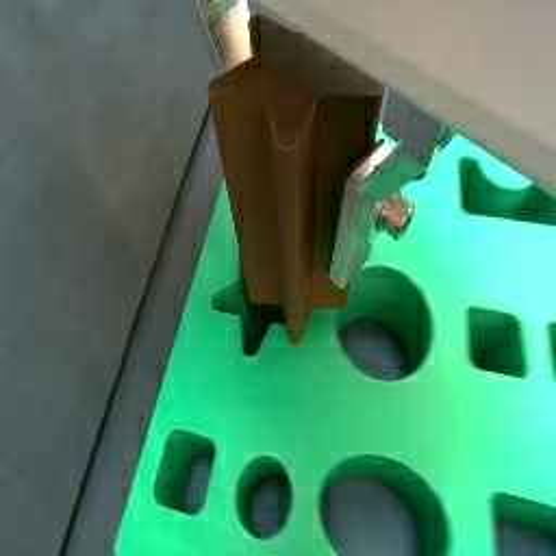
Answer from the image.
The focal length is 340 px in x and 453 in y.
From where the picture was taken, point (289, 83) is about 0.11 m away.
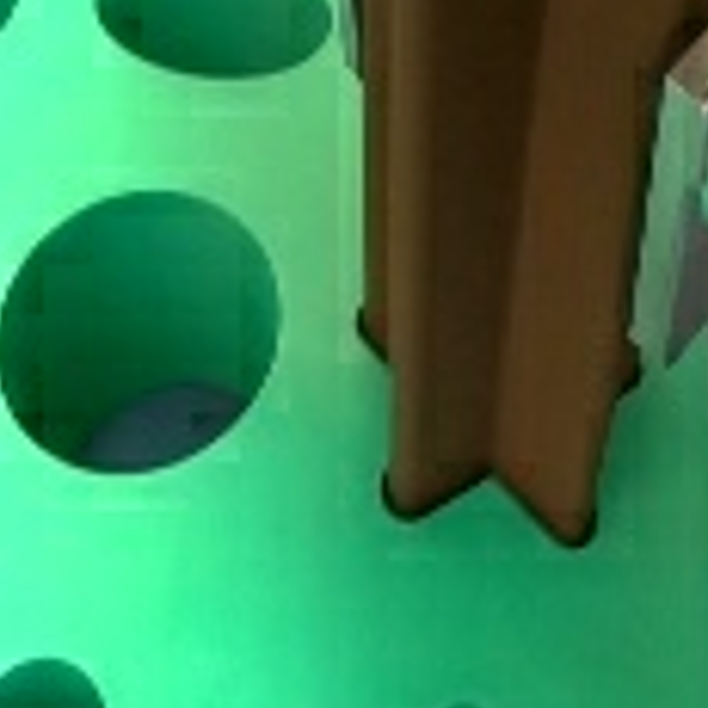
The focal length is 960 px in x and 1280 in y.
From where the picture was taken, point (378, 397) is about 0.18 m away.
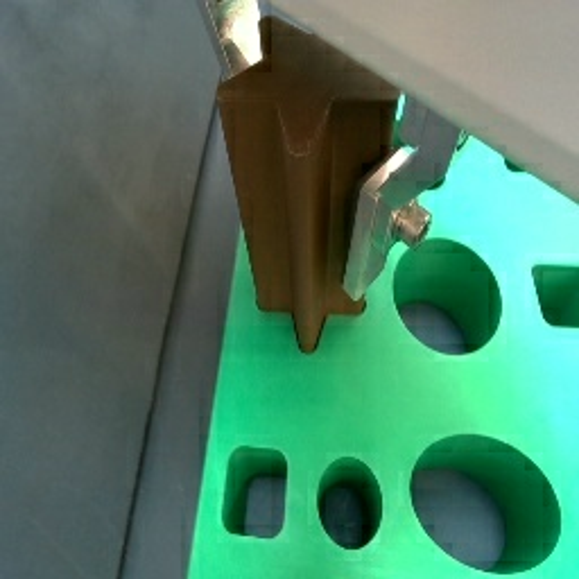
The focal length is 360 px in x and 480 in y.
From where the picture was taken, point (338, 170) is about 0.12 m away.
